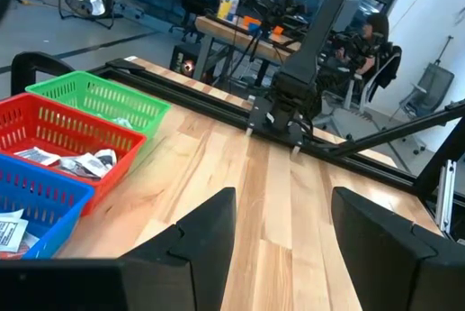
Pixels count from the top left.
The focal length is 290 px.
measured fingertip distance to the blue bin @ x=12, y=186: 28.0 centimeters.
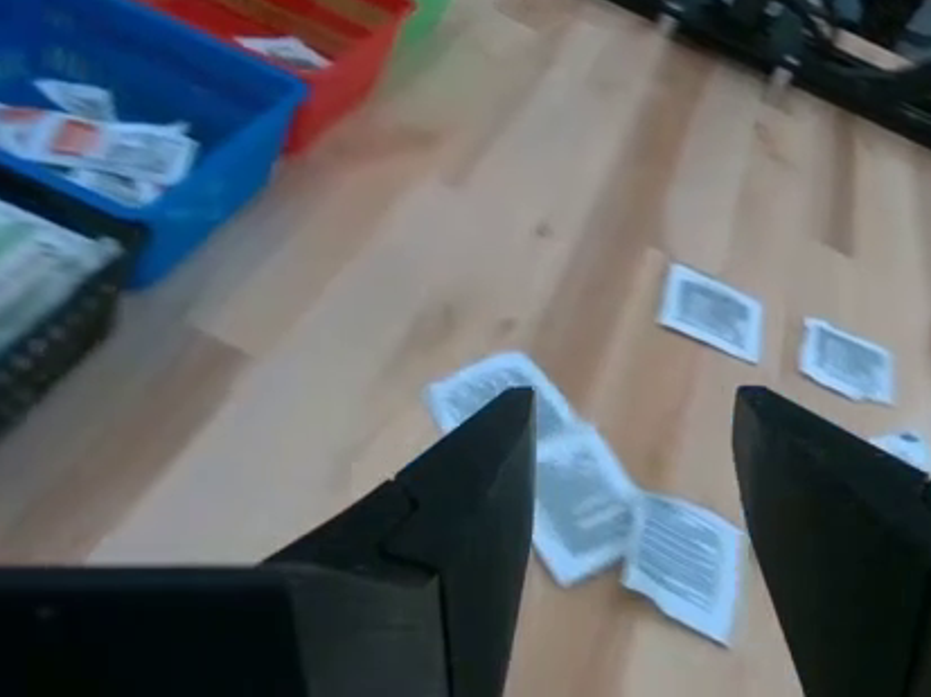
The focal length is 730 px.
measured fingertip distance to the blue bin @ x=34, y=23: 38.5 centimeters.
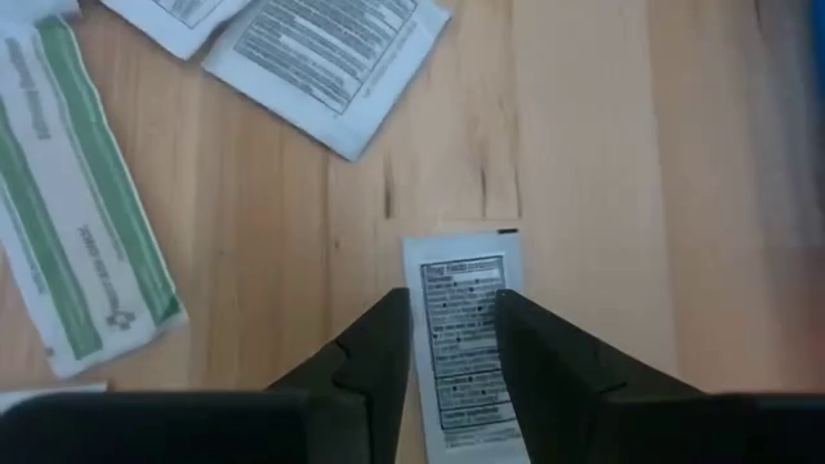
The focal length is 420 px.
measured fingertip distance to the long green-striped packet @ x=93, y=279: 8.8 centimeters.
